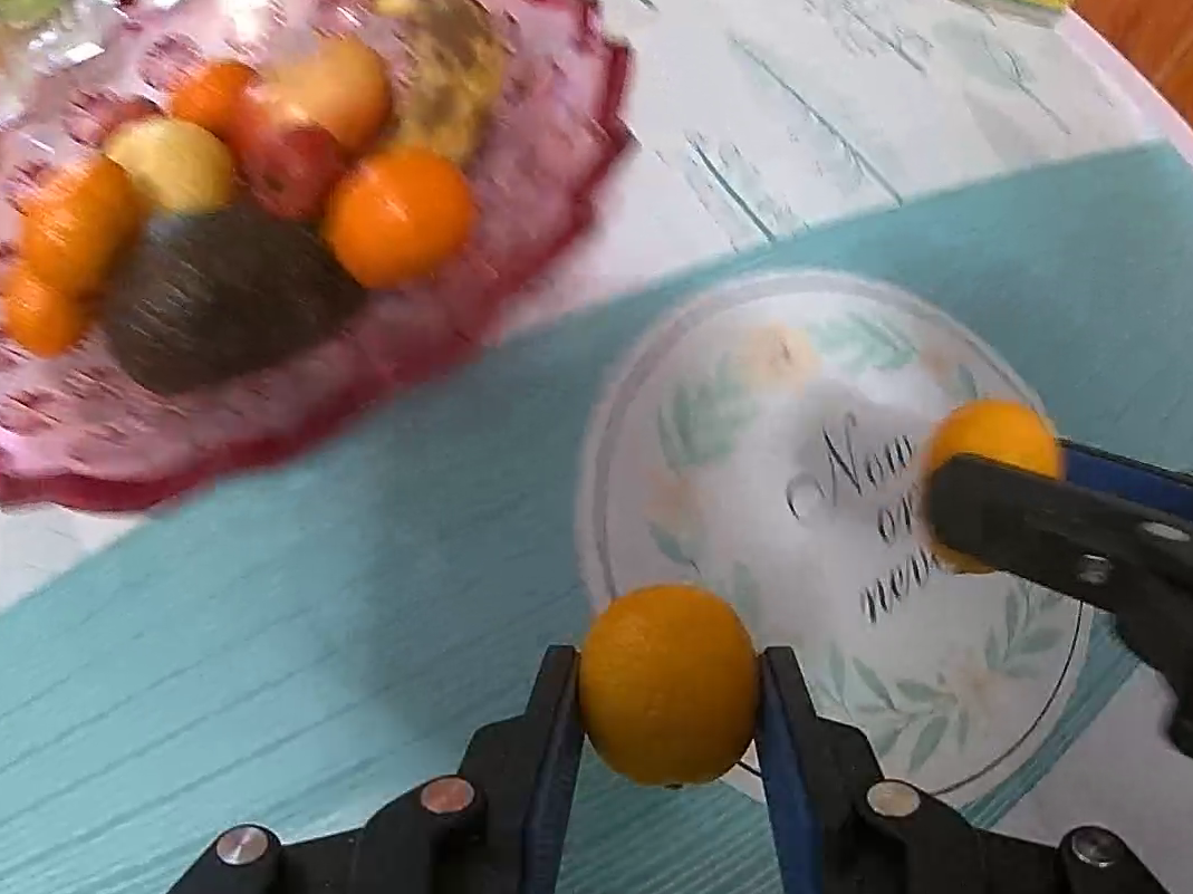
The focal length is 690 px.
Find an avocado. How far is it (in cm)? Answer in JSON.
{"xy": [218, 295], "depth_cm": 15.4}
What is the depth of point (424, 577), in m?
0.195
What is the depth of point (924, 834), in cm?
7.1
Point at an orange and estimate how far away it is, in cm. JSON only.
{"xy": [671, 673], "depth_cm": 10.5}
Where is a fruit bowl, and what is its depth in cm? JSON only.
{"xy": [552, 154], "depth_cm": 19.4}
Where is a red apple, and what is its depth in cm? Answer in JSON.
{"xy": [292, 169], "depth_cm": 17.0}
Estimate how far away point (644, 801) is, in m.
0.184
